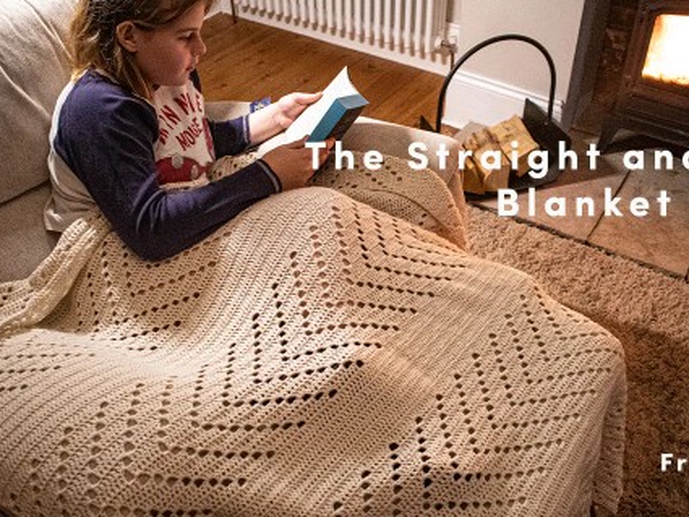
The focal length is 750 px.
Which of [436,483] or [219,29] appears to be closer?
[436,483]

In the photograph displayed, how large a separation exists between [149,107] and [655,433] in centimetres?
127

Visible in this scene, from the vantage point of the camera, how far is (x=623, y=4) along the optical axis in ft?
8.12

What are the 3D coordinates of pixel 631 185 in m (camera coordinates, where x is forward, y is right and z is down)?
(2.40, 0.94, -0.24)

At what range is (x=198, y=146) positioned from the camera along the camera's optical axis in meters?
1.48

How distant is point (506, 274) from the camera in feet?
4.15

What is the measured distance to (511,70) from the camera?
2.56 meters

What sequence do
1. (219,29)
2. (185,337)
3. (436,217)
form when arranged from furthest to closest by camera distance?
(219,29) → (436,217) → (185,337)

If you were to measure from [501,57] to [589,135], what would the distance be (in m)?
0.43

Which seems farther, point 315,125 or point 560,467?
point 315,125

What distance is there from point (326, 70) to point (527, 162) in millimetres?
1195

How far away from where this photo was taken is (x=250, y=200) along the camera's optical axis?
4.26 feet

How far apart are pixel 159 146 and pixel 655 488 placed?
1218mm

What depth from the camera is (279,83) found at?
10.3 feet

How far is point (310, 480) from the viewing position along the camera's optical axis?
3.30ft

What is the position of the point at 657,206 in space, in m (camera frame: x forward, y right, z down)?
(2.31, 0.98, -0.16)

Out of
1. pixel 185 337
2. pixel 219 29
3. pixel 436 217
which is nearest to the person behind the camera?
pixel 185 337

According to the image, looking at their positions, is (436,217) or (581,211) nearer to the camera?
(436,217)

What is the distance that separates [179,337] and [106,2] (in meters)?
0.57

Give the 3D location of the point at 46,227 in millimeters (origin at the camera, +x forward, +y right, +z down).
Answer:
(1457, -572, -59)

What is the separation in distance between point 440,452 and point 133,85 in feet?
2.63

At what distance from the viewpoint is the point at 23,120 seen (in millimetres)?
1419

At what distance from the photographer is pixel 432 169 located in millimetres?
1531
